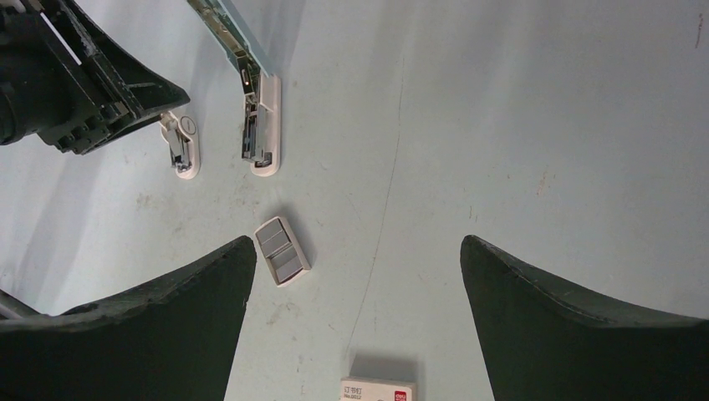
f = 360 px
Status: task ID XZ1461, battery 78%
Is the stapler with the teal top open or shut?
Open
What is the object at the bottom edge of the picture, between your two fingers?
It is a small pale box with dark printing and a red label, only partly in view.
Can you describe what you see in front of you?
I see a pale, scuffed surface with a few small stationery items on it, including an open stapler and a small pinkish case holding grey strips. My two dark fingers reach in from the bottom, and a black mechanical part is at the upper left.
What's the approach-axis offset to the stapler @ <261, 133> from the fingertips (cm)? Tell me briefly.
The stapler @ <261, 133>: 17.8 cm.
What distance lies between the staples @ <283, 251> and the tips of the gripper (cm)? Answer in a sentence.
I'd put it at 17.7 cm.
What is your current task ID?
XZ1461
